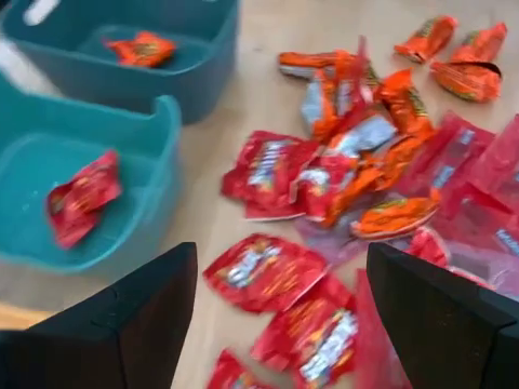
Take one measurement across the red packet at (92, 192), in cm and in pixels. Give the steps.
Real size: about 6.9 cm
Edges: (53, 227), (118, 170)
Size in the image = sqrt((118 - 53)^2 + (227 - 170)^2) = 86 px
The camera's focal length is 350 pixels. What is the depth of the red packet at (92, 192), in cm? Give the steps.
Depth = focal length * real size / size in the image = 350 * 6.9 / 86 = 28.1 cm
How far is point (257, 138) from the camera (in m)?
0.338
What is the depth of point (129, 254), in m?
0.230
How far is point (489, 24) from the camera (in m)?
0.413
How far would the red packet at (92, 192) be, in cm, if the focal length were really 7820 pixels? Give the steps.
Depth = focal length * real size / size in the image = 7820 * 6.9 / 86 = 627.4 cm
